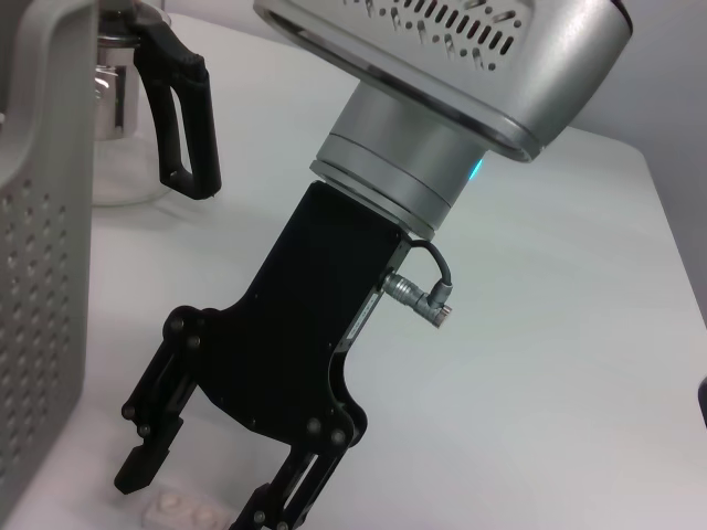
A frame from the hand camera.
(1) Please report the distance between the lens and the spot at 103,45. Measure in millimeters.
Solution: Around 398 mm
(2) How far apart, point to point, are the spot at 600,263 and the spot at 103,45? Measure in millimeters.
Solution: Around 398 mm
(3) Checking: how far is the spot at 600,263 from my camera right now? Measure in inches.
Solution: Around 21.5 in
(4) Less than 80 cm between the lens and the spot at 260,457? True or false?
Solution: True
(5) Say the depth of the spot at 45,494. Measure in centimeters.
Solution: Around 27.7 cm
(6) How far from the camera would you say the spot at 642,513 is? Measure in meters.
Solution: Around 0.336 m
